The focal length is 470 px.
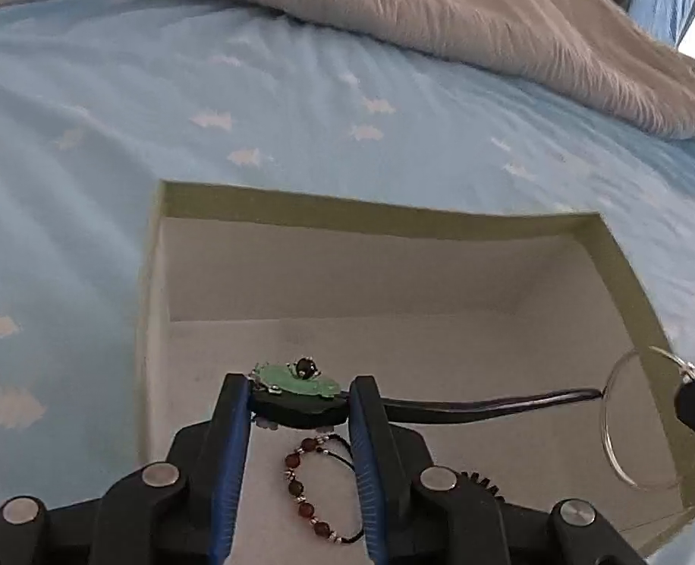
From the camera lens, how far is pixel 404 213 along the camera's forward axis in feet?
0.67

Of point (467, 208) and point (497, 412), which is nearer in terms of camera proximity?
point (497, 412)

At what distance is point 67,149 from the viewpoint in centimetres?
29.9

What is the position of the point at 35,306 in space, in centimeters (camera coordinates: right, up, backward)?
(-18.0, -1.5, -22.6)

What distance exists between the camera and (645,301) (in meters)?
0.21

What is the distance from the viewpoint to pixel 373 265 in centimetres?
23.6

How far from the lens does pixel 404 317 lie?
0.29 m

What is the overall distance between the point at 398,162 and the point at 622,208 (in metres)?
0.29

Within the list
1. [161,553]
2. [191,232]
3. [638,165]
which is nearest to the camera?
[161,553]

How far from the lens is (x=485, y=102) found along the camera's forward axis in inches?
20.42

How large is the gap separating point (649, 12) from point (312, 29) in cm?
144.8

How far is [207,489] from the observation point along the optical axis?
0.233ft

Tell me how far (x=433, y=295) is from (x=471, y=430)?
0.280ft

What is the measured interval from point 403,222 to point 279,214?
0.06 metres

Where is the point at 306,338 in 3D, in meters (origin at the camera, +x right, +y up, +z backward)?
(-0.023, -0.032, -0.267)

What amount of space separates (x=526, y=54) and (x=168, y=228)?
566mm

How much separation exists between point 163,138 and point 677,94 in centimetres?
85.4

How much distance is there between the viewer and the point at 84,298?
0.24 metres

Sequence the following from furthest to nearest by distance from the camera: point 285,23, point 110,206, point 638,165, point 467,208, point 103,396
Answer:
point 638,165
point 285,23
point 467,208
point 110,206
point 103,396

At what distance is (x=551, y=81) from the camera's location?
1.887 ft

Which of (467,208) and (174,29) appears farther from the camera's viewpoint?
(174,29)

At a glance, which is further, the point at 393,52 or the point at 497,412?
the point at 393,52

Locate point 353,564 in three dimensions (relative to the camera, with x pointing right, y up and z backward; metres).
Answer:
(0.007, -0.141, -0.203)
